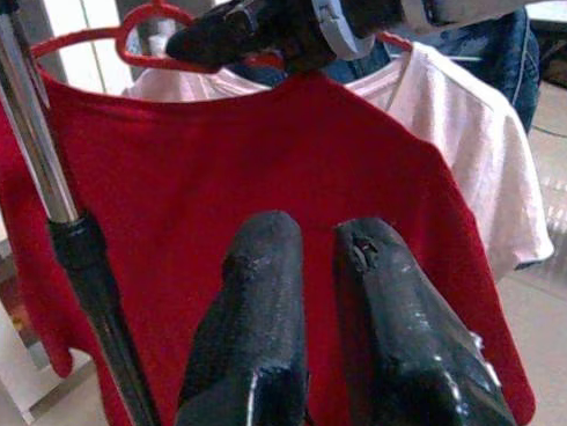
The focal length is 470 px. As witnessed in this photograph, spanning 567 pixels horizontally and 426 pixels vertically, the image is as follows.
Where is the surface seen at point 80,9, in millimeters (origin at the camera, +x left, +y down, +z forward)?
(332, -332, 749)

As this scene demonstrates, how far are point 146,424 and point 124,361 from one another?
7.4 centimetres

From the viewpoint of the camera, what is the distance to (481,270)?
314mm

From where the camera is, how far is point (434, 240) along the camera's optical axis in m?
0.306

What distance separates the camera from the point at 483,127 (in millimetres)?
398

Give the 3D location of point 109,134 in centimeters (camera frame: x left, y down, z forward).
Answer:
(13.0, -5.8, 34.6)

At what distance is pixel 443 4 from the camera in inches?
8.17

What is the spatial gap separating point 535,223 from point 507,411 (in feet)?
1.384

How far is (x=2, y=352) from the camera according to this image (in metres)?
0.825

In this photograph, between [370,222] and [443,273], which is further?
[443,273]

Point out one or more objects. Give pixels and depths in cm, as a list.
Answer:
- pale pink garment (457, 142): 40.8 cm

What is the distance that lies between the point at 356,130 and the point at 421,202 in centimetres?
6.1

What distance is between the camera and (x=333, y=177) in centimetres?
30.9

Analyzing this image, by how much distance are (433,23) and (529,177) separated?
25.2 cm

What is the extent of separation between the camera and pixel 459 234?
299mm

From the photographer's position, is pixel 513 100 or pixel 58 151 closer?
pixel 58 151

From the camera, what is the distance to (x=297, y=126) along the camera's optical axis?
30.2cm

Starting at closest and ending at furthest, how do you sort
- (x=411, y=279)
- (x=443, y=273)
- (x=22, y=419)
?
(x=411, y=279), (x=443, y=273), (x=22, y=419)
